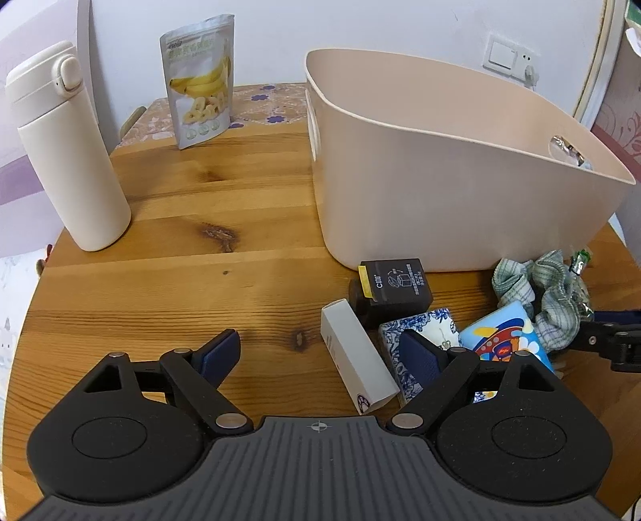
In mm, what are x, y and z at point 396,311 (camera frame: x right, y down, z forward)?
(45, 28, 168)

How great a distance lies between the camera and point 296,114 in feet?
1.278

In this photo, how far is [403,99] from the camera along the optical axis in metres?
0.280

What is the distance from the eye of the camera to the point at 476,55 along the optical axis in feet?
1.496

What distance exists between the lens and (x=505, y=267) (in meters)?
0.183

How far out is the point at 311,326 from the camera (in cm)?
18.6

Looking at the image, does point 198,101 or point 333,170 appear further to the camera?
point 198,101

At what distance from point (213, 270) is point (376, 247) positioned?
0.117m

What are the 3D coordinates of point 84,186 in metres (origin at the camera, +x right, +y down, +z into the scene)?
(-0.180, -0.058, 0.172)

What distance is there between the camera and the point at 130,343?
0.551 feet

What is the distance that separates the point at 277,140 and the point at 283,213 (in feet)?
0.436

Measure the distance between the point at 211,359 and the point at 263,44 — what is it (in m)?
0.536

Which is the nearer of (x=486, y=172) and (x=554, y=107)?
(x=486, y=172)

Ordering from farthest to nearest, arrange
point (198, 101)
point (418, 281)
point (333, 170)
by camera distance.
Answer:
point (198, 101) > point (418, 281) > point (333, 170)

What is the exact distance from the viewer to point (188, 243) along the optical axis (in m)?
0.226

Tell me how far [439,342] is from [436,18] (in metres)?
0.591

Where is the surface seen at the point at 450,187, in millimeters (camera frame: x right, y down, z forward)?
(66, -37, 136)

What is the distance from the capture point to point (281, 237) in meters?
0.234

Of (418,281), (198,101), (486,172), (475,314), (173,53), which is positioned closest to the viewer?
(486,172)

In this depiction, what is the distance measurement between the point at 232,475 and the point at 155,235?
0.234 metres

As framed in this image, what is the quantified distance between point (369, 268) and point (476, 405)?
0.397ft

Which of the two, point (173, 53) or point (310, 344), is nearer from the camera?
point (310, 344)

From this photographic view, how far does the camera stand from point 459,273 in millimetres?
217
